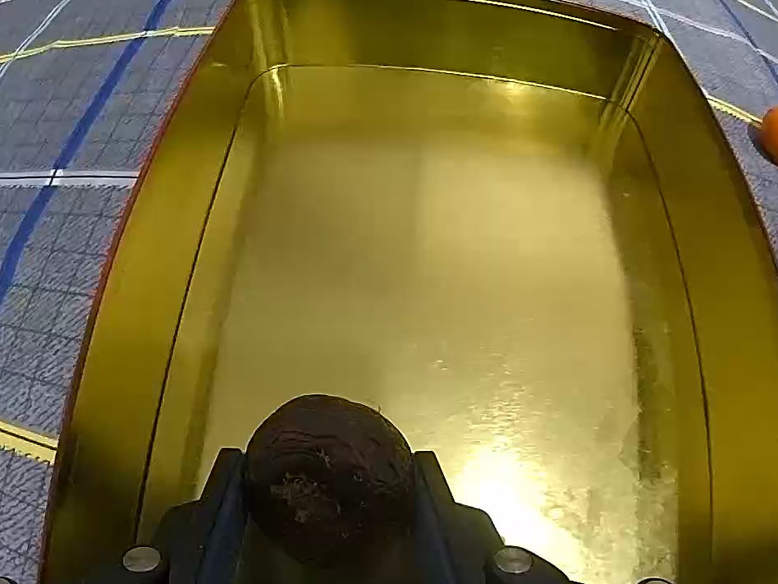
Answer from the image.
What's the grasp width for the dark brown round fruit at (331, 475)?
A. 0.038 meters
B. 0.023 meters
A
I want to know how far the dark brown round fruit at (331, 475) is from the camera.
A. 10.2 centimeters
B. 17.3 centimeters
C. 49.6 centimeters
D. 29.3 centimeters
A
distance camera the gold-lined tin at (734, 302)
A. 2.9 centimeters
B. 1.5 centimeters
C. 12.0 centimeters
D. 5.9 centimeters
C
